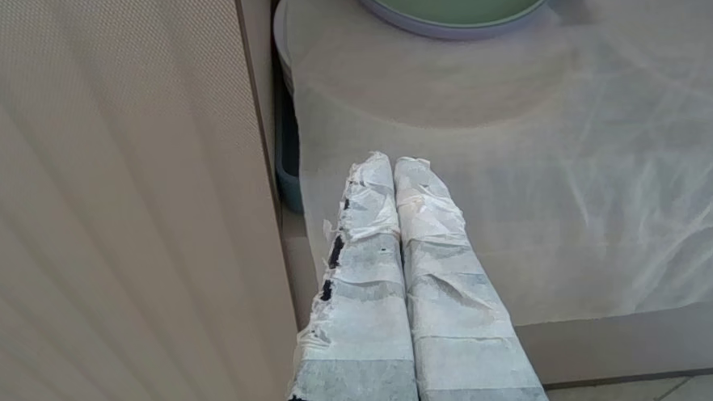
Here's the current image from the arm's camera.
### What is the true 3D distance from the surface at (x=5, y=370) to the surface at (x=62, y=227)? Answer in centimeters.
About 27.8 centimeters

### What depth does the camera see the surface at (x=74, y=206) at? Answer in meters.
About 0.316 meters

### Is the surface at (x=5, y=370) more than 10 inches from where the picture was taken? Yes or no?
Yes

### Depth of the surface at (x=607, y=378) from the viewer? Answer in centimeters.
About 71.3 centimeters

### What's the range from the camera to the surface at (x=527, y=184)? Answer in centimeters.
About 37.4 centimeters

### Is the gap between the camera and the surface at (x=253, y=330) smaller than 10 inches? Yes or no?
No

